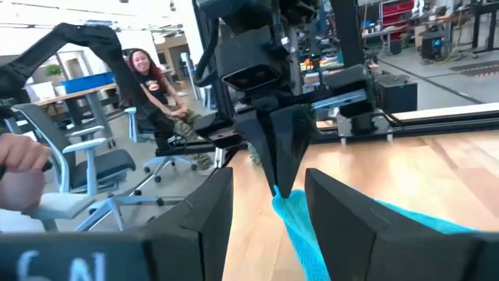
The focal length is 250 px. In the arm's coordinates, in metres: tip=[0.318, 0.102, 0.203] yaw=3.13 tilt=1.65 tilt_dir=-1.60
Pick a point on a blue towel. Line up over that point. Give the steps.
Blue towel: pixel (290, 208)
Going straight down, the gripper lands: below the picture
Gap right in the picture: about 0.009 m
Gap up in the picture: about 0.100 m
Picture right, in the arm's axes = (cos(yaw), sin(yaw)) = (cos(3.13), sin(3.13)) = (-1.000, 0.012)
Picture up, in the arm's axes = (-sin(yaw), cos(yaw)) = (-0.012, -1.000)
Move = gap right * picture right + gap up * picture up = 0.009 * (-1.000, 0.012) + 0.100 * (-0.012, -1.000) = (-0.010, -0.100) m
Target = tip + move = (0.318, 0.102) + (-0.010, -0.100) = (0.308, 0.002) m
Length of the move = sqrt((-0.010)^2 + (-0.100)^2) = 0.100 m
Lined up to begin with (within 0.02 m)? 0.100 >= 0.02, so no
